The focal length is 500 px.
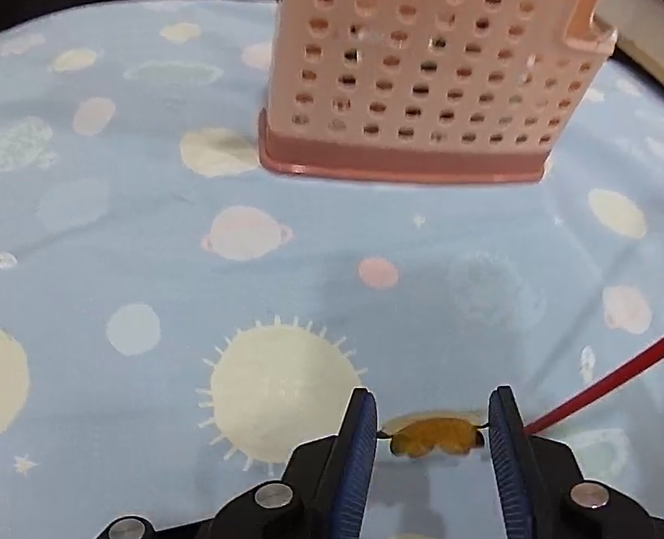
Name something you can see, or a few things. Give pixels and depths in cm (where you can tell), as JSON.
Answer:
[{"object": "gold spoon", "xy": [434, 432]}, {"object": "pink perforated utensil holder", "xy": [430, 68], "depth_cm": 23.0}, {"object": "blue planet-print cloth", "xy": [66, 313], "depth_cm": 20.2}]

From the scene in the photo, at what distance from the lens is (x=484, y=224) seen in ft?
0.89

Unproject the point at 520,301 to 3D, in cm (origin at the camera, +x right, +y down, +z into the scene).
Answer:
(9.5, 1.7, 24.1)

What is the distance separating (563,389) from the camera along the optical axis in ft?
0.70

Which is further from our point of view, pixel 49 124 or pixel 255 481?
pixel 49 124

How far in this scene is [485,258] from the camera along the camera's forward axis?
0.839 feet

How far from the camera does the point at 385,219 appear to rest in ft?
0.86

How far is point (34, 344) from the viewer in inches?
7.47

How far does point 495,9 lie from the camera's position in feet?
0.66

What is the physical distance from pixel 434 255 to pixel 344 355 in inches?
3.01

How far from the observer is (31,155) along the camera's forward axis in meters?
0.25

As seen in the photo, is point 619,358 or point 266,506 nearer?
point 266,506

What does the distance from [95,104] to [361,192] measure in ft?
0.60

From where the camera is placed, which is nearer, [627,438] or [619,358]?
[627,438]

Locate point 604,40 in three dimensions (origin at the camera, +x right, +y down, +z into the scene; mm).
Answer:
(148, -133, 230)

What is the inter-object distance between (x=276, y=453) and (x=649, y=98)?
0.52 meters

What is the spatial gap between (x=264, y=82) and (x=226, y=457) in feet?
0.80

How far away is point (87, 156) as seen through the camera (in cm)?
25.8
